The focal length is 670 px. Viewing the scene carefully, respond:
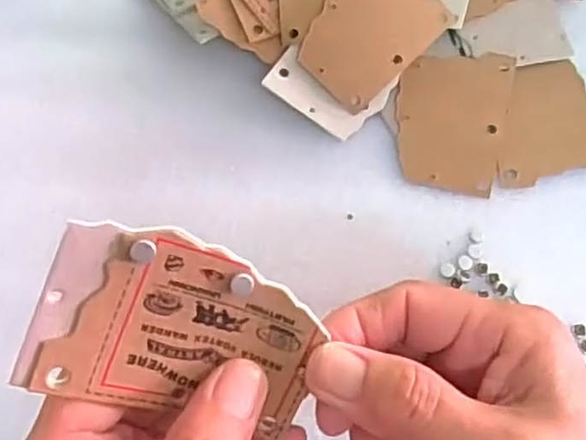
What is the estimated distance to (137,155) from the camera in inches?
13.39

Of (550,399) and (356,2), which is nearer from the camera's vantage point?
(550,399)

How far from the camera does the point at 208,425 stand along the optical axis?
194mm

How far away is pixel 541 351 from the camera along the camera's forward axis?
199 mm

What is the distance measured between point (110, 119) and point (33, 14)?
8.9cm

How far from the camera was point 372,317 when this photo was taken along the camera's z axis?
217 millimetres

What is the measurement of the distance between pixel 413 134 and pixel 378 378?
16.8 cm

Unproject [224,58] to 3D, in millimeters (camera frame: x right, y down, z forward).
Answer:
(-35, -83, 346)

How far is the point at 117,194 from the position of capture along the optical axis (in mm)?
337

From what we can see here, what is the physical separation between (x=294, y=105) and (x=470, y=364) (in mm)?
172

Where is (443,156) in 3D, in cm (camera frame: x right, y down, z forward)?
(7.5, -3.2, 33.0)

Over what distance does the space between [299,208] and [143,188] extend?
0.079 m

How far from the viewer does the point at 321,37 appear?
0.340 metres

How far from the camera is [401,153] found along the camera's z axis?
333 millimetres

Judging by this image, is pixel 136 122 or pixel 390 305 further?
pixel 136 122

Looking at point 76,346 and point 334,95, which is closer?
point 76,346

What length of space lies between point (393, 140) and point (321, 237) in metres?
0.063

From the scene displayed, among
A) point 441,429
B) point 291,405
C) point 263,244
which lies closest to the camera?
point 441,429

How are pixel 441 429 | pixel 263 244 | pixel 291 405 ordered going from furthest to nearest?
pixel 263 244 > pixel 291 405 > pixel 441 429

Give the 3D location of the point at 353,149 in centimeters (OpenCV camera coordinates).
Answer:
(3.0, -3.6, 33.6)

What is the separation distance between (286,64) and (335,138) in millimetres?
46

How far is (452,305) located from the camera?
0.213 m

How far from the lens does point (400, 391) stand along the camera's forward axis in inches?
7.62
